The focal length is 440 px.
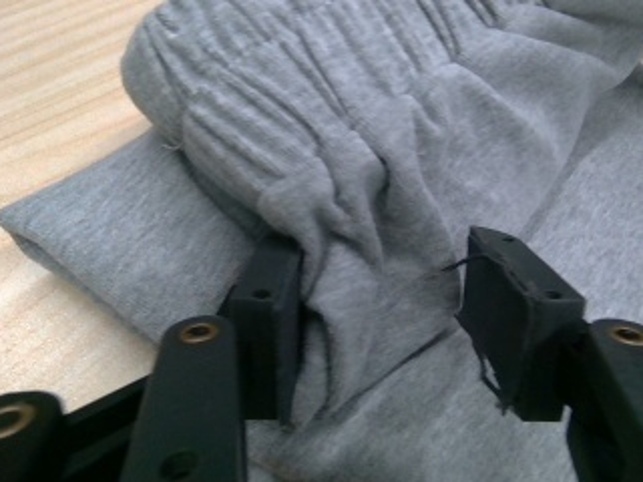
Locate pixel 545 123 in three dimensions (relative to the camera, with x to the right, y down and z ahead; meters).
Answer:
(0.070, -0.037, 0.131)

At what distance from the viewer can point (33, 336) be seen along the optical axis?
10.8 cm

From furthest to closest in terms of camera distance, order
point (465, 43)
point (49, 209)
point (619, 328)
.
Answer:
point (465, 43) → point (49, 209) → point (619, 328)

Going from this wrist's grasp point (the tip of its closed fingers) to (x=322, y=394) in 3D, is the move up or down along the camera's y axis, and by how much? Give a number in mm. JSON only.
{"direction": "down", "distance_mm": 22}

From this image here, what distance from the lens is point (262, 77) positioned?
9.0 cm

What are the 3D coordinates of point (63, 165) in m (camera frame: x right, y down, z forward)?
(-0.075, -0.022, 0.133)

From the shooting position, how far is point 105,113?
0.145 meters

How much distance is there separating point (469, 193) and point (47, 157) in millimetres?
122

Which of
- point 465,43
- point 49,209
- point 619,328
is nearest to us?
point 619,328

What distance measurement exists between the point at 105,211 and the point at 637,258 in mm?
147

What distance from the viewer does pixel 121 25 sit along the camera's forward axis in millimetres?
166

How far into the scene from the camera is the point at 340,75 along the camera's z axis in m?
0.093

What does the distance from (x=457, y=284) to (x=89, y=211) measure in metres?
0.078

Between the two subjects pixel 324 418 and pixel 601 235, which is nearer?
pixel 324 418

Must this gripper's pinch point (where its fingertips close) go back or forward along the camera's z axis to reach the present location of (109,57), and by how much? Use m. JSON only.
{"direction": "forward", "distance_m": 0.045}

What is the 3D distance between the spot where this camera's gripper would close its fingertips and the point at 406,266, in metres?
0.017

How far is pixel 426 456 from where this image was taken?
0.287 ft

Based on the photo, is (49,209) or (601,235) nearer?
(49,209)

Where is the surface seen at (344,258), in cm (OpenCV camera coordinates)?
(0.5, 0.3, 8.8)

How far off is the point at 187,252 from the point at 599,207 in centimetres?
13.0

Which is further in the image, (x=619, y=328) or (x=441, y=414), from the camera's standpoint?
(x=441, y=414)

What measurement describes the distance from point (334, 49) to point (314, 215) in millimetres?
39

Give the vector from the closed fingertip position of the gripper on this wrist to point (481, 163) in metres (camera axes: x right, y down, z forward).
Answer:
(0.025, -0.028, 0.001)

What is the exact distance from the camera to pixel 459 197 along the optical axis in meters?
0.109

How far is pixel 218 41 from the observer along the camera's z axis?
0.300ft

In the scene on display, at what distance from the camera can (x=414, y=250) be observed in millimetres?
96
